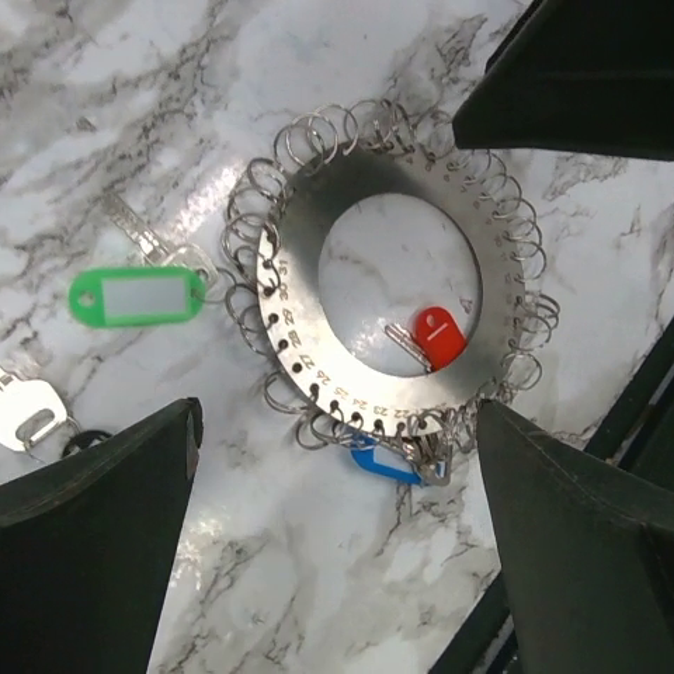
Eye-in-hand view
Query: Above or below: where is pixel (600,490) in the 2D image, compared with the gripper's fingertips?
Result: below
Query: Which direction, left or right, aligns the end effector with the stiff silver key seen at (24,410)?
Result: left
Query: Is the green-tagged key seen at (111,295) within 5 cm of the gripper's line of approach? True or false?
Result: false
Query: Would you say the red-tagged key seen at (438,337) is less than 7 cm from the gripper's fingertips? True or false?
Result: false
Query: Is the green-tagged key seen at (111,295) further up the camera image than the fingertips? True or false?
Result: true
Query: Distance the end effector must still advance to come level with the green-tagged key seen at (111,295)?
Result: around 6.6 cm
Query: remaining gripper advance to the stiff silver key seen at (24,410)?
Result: around 2.6 cm
